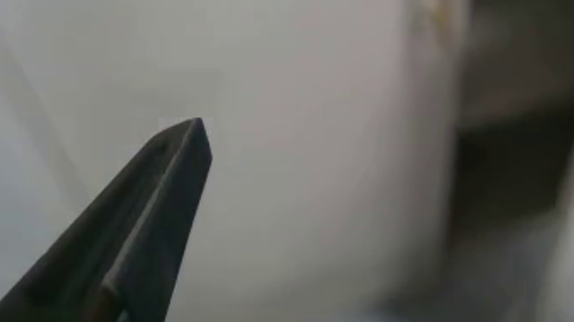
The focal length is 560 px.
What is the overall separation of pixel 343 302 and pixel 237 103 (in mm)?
418

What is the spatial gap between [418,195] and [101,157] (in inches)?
14.88

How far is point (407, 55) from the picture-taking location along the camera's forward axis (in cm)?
53.3

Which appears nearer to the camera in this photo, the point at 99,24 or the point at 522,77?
the point at 99,24

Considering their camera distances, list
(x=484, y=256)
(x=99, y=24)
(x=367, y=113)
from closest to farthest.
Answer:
1. (x=99, y=24)
2. (x=367, y=113)
3. (x=484, y=256)

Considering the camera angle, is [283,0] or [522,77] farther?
[522,77]

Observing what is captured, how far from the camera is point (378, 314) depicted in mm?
920

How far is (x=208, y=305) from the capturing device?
719 millimetres

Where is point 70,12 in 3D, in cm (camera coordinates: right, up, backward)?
(-14.7, 10.2, -41.1)

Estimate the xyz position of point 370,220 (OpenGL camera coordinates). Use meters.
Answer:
(0.106, -0.076, -0.702)

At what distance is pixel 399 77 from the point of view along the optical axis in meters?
0.551

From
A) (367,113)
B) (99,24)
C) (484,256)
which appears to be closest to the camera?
(99,24)

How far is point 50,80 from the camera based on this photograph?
1.469 feet

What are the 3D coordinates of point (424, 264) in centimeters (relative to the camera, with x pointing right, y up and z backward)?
(20.7, -15.7, -82.2)

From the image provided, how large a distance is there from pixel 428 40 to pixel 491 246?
1.596 ft

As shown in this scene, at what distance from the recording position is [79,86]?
0.457 meters

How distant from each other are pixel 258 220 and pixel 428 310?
1.391 feet

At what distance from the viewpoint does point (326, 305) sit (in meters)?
0.811

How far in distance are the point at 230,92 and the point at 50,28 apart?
14.7cm

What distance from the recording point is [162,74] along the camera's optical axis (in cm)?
46.8

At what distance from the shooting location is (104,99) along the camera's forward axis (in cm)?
47.0

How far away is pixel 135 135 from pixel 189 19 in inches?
4.78
